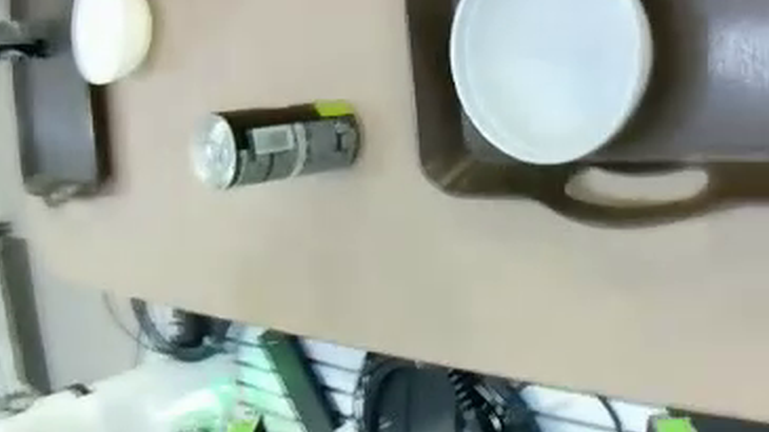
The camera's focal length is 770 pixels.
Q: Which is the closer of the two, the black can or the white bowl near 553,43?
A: the white bowl
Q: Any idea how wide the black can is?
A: around 4.6 cm
